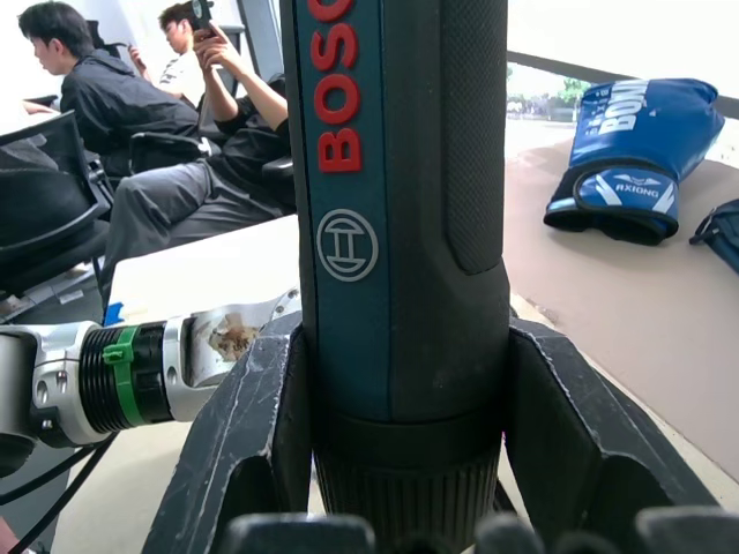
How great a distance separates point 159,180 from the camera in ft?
3.879

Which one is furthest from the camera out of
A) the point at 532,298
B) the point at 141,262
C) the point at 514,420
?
the point at 141,262

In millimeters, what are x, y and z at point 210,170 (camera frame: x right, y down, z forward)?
(-483, -319, 1363)

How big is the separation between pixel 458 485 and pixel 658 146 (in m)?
0.564

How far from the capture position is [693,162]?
1.744ft

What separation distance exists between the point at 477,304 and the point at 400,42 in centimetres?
4.0

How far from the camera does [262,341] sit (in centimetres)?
7.9

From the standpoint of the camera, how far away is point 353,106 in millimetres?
64

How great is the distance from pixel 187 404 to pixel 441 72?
222 millimetres

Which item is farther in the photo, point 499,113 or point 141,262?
point 141,262

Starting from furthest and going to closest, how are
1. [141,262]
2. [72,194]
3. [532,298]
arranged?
[72,194] > [141,262] > [532,298]

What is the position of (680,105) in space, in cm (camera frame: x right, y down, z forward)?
(36.8, -20.2, 53.0)

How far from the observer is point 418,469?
7.8 centimetres

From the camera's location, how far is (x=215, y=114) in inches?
51.99

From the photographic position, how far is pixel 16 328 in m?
0.237

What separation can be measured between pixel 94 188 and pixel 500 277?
1.730 metres

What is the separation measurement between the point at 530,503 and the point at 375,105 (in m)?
0.068

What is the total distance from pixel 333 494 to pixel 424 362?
38mm

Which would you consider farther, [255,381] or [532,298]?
[532,298]

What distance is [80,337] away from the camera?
23.6 centimetres

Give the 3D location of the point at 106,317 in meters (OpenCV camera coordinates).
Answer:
(-0.283, 0.045, 0.481)

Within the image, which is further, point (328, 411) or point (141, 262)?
point (141, 262)

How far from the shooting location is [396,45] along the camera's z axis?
0.061 meters
